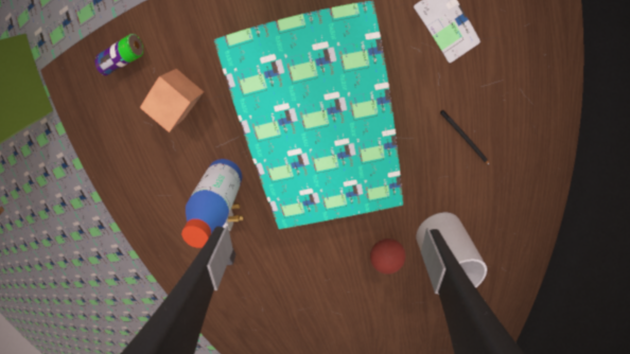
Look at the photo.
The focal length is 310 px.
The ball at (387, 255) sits 43.8 centimeters from the camera.
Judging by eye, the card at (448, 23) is 32.1 centimeters from the camera.
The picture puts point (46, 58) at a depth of 90.3 centimeters.
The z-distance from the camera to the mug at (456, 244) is 39.3 centimeters.
